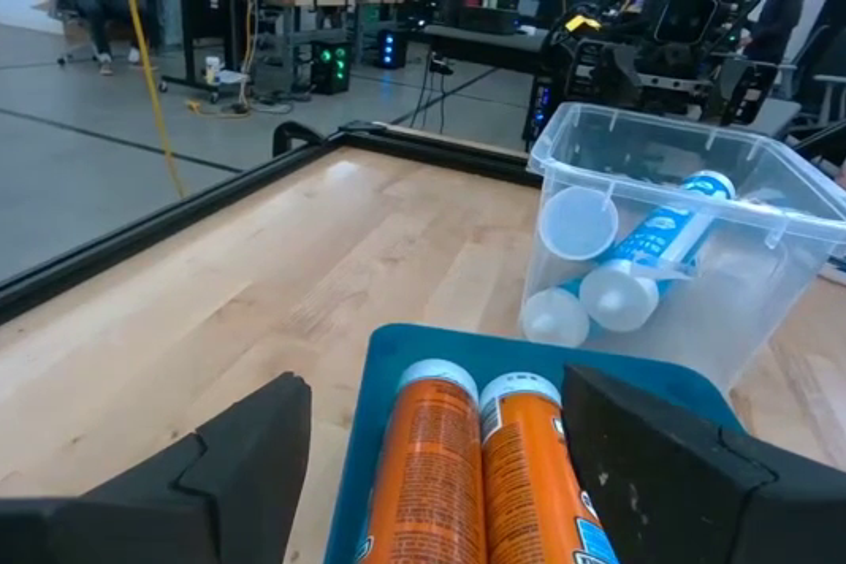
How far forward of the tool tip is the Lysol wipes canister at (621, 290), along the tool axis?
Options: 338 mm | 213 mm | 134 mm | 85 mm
213 mm
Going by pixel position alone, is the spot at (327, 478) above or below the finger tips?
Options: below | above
below
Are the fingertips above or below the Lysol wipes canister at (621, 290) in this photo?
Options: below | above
below
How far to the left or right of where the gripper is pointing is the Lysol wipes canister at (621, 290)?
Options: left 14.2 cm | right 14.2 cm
right 14.2 cm
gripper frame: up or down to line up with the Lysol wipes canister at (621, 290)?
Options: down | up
down
